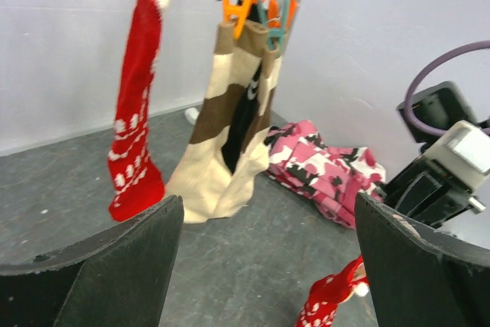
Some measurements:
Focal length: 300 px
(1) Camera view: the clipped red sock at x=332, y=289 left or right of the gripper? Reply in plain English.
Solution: From the hand's current position, the clipped red sock at x=332, y=289 is to the right.
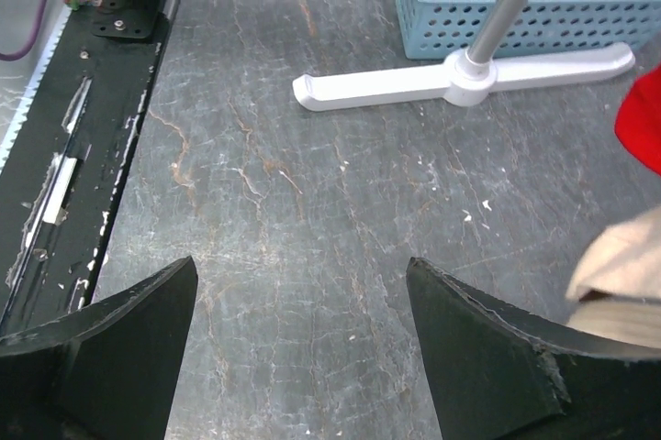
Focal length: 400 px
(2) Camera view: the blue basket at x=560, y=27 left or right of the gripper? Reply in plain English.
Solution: From the hand's current position, the blue basket is to the right.
